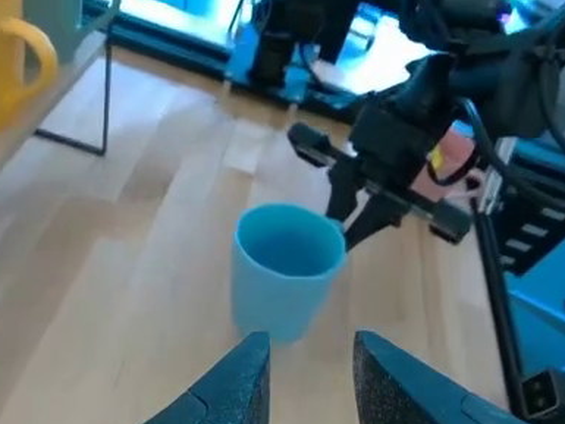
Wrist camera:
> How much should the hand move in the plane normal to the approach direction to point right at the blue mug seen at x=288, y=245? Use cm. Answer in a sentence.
The in-plane displacement from the gripper axis to the blue mug seen at x=288, y=245 amounts to 1.1 cm to the right and 8.2 cm down.
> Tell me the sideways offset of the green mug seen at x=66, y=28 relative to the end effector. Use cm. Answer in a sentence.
The lateral move that lines the hand up with the green mug seen at x=66, y=28 is 17.4 cm to the left.
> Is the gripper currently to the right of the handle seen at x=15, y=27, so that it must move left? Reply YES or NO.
YES.
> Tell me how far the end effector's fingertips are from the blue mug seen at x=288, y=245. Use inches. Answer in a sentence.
The gap between the jaw tips and the blue mug seen at x=288, y=245 is about 13.7 in.
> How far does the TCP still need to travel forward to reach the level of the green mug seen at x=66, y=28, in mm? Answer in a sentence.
Projected onto the approach axis, the distance from the fingertips to the green mug seen at x=66, y=28 comes to 333 mm.
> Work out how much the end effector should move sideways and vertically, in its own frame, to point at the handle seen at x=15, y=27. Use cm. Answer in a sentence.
Aligning the claw with the handle seen at x=15, y=27 in the gripper's own frame takes 16.8 cm to the left and 9.6 cm up.
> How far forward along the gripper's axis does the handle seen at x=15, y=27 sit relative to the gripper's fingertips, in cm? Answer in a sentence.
The forward distance from the fingertips along the gripper's axis to the handle seen at x=15, y=27 is 23.2 cm.
